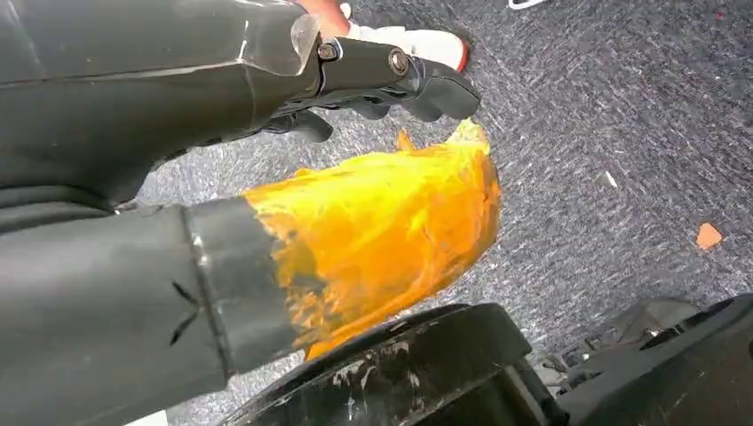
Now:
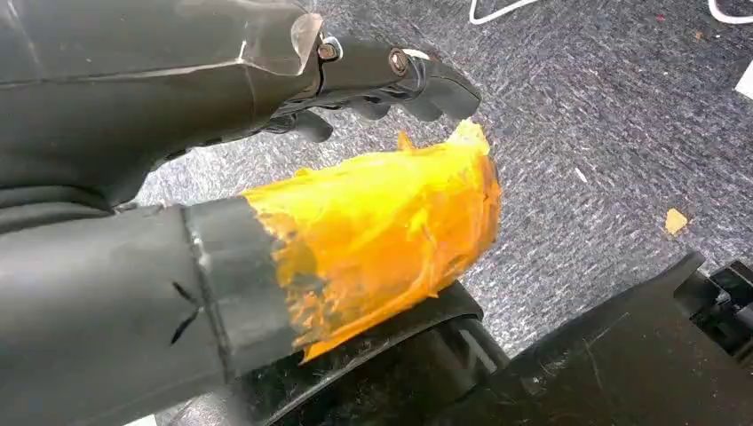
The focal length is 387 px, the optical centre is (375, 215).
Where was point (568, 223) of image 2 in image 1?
[592, 228]
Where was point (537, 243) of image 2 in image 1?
[557, 245]
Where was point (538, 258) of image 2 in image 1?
[556, 261]
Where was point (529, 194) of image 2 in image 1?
[554, 194]
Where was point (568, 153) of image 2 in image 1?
[600, 154]
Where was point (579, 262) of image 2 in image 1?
[599, 269]
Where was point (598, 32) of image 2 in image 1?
[647, 27]
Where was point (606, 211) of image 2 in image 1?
[634, 219]
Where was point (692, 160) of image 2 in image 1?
[734, 173]
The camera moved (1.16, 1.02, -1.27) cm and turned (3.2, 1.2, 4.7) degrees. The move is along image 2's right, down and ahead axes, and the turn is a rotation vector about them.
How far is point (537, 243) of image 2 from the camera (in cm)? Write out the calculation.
In image 1: (557, 245)
Lens distortion: small
Corrected for the turn = (557, 245) rotated by (-3.2, -1.2, -4.7) degrees = (551, 252)
Shift in x = 551 − 537 = 14 px
Pixels from centre = 551 − 375 = 176 px
Depth = (focal length × move right − pixels from centre × move ahead) ÷ shift = (387 × 1.16 − 176 × (-1.27)) ÷ 14 = (448.92 − (-223.52)) ÷ 14 = 672.44 ÷ 14 = 48.0 cm
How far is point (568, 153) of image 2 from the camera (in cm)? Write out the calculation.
In image 1: (600, 154)
Lens distortion: small
Corrected for the turn = (600, 154) rotated by (-3.2, -1.2, -4.7) degrees = (583, 159)
Shift in x = 583 − 568 = 15 px
Pixels from centre = 583 − 375 = 208 px
Depth = (focal length × move right − pixels from centre × move ahead) ÷ shift = (387 × 1.16 − 208 × (-1.27)) ÷ 15 = (448.92 − (-264.16)) ÷ 15 = 713.08 ÷ 15 = 47.5 cm
